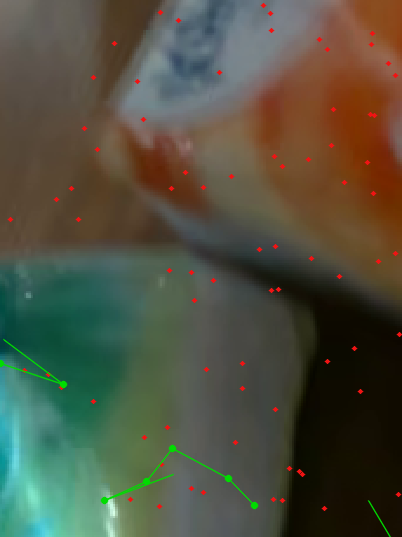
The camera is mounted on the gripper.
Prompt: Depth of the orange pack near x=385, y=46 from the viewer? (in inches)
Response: 2.4 inches

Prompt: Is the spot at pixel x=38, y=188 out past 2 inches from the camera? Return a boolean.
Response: true

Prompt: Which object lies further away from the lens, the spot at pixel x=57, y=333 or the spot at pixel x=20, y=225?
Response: the spot at pixel x=20, y=225

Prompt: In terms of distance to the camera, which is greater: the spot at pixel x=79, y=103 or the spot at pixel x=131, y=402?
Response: the spot at pixel x=79, y=103

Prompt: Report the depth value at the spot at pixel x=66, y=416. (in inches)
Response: 2.9 inches

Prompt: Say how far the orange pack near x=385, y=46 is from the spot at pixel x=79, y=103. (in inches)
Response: 3.2 inches

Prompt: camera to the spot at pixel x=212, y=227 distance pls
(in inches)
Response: 3.1 inches

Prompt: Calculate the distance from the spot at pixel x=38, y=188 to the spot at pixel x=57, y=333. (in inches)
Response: 2.2 inches

